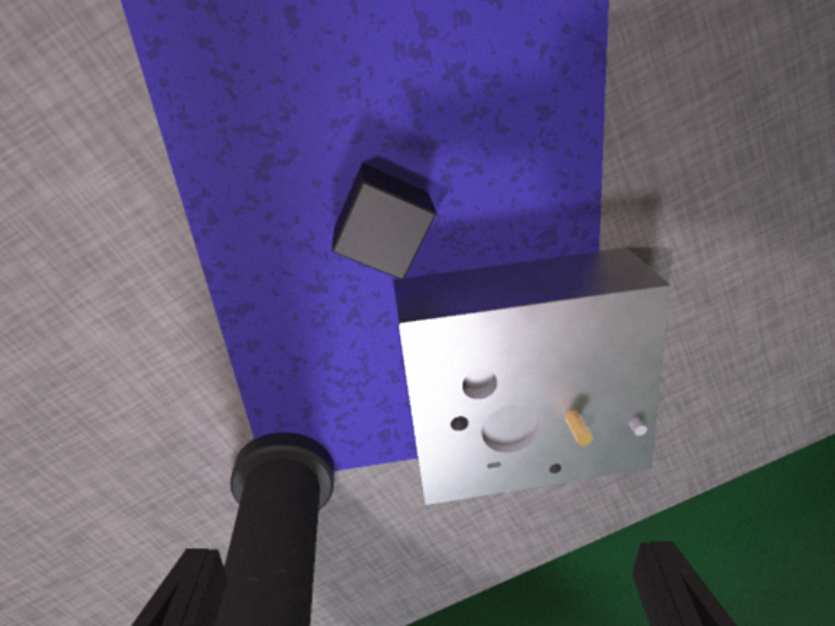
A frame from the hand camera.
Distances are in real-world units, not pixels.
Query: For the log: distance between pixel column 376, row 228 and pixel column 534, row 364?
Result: 15.0 cm
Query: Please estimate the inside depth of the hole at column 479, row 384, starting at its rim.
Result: 1.3 cm
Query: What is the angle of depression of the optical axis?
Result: 62 deg
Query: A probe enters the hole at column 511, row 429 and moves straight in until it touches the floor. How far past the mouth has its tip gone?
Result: 0.9 cm
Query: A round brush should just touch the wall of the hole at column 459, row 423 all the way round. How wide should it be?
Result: 1.4 cm
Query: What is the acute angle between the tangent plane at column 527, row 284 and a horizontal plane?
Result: 90 deg
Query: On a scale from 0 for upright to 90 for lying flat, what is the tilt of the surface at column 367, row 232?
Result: 90 deg
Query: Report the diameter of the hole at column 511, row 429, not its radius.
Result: 4.6 cm
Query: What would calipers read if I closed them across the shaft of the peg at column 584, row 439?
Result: 1.1 cm
